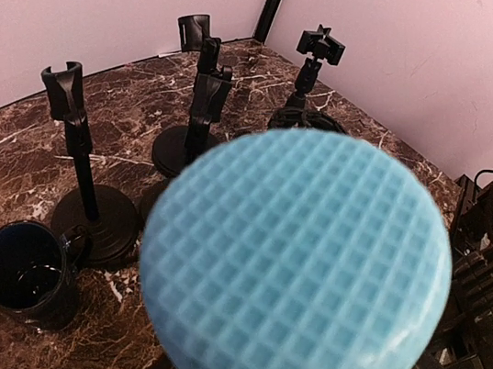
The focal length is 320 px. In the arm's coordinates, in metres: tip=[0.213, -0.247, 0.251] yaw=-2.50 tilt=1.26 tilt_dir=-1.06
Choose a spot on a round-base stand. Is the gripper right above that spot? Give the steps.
Round-base stand: at (115, 231)
Where the gripper would land: (293, 340)
Offset right in the picture ≈ -0.128 m
Offset up in the picture ≈ 0.157 m
Picture right, in the arm's axes = (cos(yaw), sin(yaw)) = (cos(-2.50), sin(-2.50)) = (-0.801, -0.598)
Picture up, in the arm's axes = (-sin(yaw), cos(yaw)) = (0.598, -0.801)
Move = offset right × picture right + offset up × picture up = -0.128 × (-0.801, -0.598) + 0.157 × (0.598, -0.801) = (0.196, -0.049) m
Target = tip + move = (0.213, -0.247) + (0.196, -0.049) = (0.409, -0.296) m
Length of the move = √(0.196² + (-0.049)²) = 0.202 m
Lined up (within 0.02 m)? 0.202 ≥ 0.02, so no
